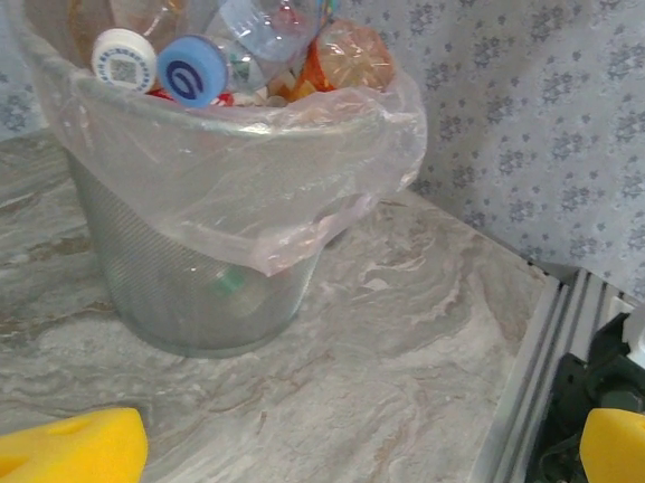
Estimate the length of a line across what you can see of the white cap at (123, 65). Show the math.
Real size ≈ 2.9 cm
Edge pixels: (117, 85), (134, 31)
Apparent size = √((134 - 117)² + (85 - 31)²) = 57 px
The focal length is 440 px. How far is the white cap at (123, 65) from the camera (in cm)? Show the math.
Distance = focal length × real size / apparent size = 440 × 2.9 / 57 = 22.4 cm
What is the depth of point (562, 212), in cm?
71.3
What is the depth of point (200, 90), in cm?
22.0
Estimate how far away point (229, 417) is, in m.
0.410
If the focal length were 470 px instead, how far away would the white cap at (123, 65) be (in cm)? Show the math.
Distance = focal length × real size / apparent size = 470 × 2.9 / 57 = 23.9 cm
